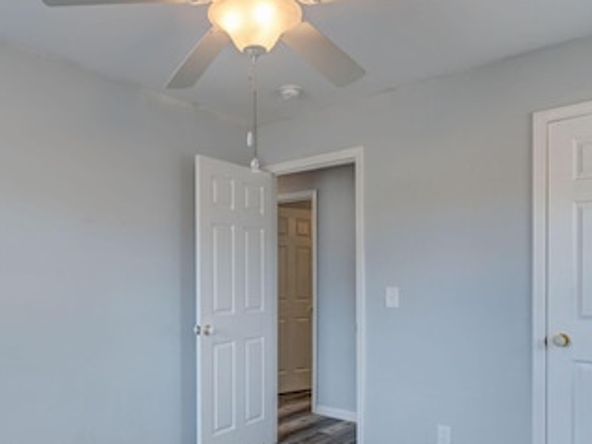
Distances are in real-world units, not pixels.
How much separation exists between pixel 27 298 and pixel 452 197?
237 centimetres

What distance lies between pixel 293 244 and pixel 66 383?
10.4ft

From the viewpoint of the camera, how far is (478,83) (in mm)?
2968

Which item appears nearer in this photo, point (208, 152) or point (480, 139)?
point (480, 139)

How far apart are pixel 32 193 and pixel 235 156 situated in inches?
62.0

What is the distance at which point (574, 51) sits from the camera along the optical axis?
2.70 m

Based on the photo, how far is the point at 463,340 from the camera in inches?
112

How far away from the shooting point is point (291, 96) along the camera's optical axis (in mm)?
3317

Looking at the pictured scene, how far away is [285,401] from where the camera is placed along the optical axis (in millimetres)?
4903

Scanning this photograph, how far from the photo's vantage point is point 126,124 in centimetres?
304

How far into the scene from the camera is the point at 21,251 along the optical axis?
246cm

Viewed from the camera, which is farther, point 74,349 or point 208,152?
point 208,152

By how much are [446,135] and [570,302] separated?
1.12 m

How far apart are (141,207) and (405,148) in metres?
1.64

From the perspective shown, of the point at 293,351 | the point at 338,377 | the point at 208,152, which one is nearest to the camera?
the point at 208,152

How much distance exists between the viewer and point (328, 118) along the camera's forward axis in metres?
3.56

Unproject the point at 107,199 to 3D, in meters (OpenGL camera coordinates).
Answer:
(-1.09, 0.12, -2.88)

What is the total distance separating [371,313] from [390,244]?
17.8 inches

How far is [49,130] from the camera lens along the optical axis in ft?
8.76

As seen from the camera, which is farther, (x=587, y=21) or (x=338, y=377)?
(x=338, y=377)

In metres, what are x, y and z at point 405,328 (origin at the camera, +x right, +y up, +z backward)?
(0.65, -0.66, -3.06)

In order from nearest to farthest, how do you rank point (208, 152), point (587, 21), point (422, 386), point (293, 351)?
point (587, 21)
point (422, 386)
point (208, 152)
point (293, 351)

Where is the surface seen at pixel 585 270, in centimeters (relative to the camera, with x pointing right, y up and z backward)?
(139, -25, -254)
